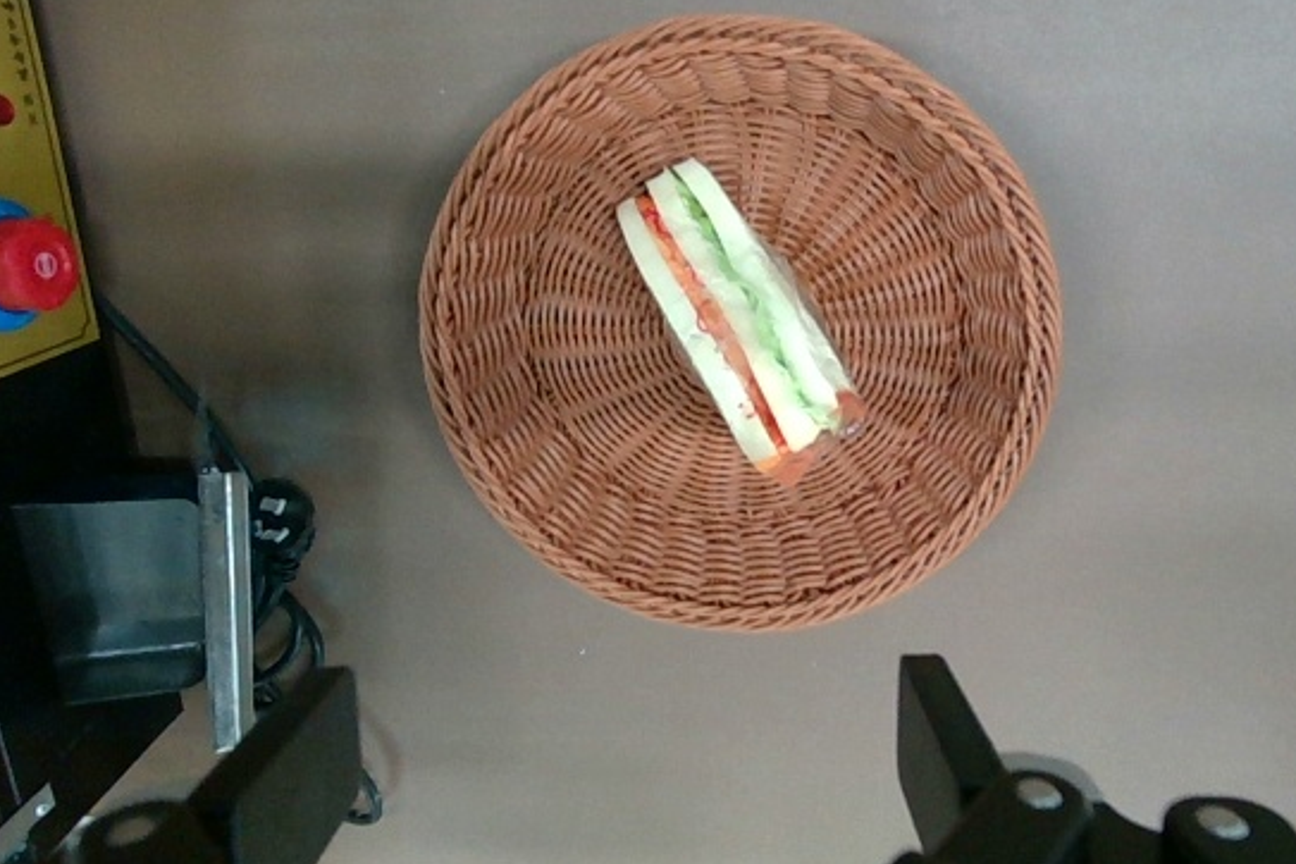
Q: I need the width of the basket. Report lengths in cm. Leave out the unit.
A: 28.9
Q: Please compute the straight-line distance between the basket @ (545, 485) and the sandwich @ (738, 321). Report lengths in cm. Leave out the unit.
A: 15.9
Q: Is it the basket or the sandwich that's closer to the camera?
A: sandwich
